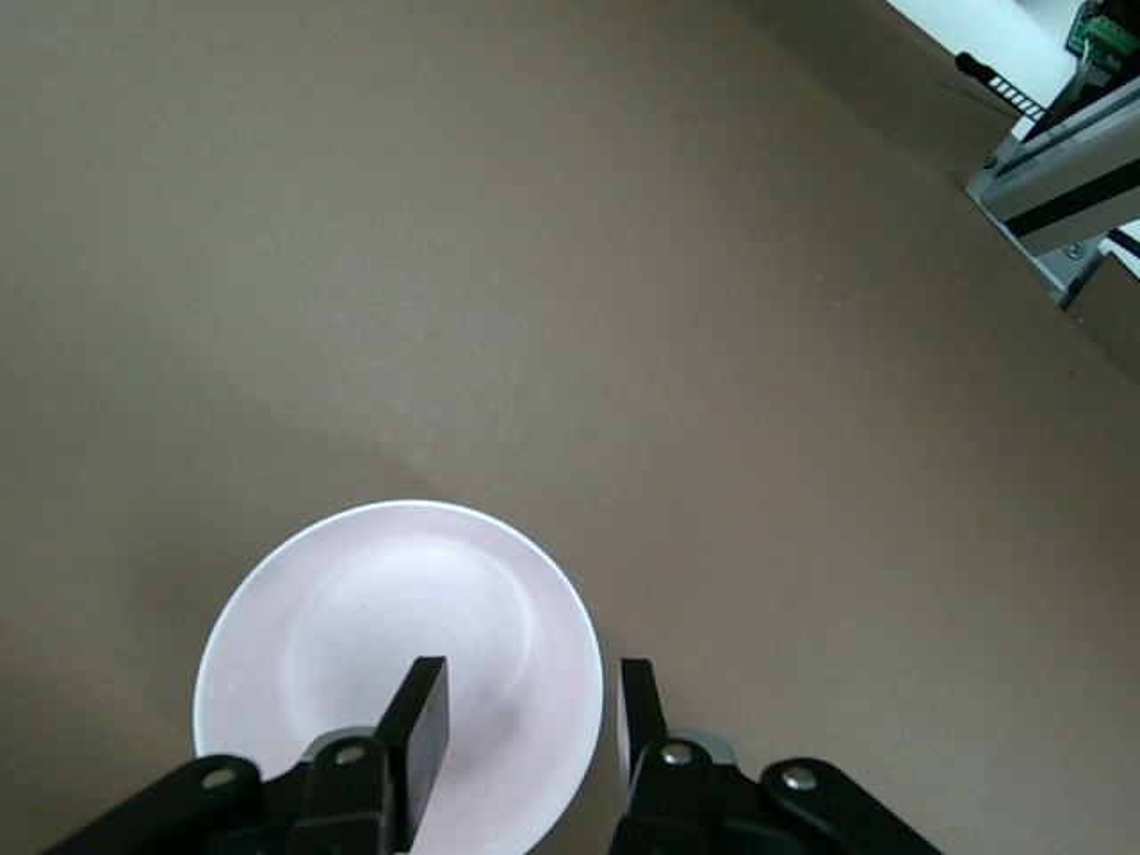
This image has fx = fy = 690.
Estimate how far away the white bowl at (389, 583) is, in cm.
22.1
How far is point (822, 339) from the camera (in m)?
0.29
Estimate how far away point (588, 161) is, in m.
0.28
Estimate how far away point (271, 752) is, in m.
0.22
